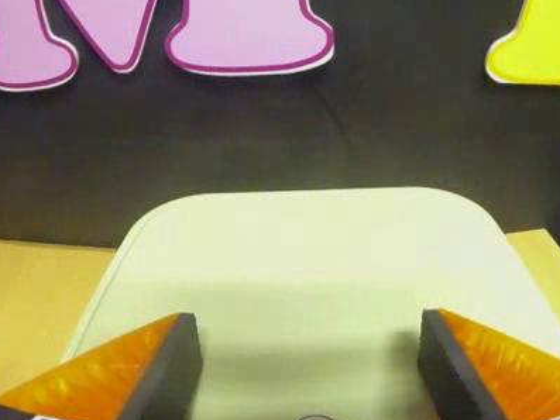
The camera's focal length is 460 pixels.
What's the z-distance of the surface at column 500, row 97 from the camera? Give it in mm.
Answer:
405 millimeters
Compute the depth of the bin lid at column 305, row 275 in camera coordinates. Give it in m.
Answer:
0.213 meters
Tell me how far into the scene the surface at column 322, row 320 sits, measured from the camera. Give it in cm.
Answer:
18.6 centimeters
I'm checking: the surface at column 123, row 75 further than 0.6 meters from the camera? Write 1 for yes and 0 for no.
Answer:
0
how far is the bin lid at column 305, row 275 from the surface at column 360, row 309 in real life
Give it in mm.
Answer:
34 millimeters
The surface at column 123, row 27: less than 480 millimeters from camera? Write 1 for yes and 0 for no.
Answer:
1
